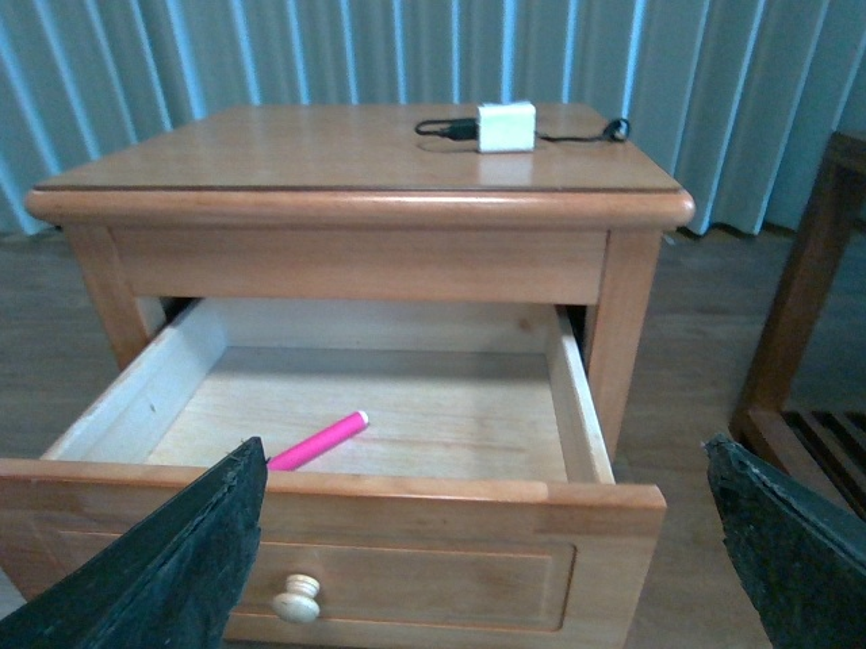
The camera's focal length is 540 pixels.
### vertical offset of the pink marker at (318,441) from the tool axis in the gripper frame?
Down: 21.6 cm.

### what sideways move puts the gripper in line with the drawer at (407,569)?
Left: 2.2 cm.

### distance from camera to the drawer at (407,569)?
28.0 cm.

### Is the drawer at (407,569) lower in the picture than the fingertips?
Yes.

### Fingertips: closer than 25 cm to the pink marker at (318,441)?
No.

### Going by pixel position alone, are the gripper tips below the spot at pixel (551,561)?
No.

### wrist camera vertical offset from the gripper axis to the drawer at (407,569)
Down: 17.8 cm.

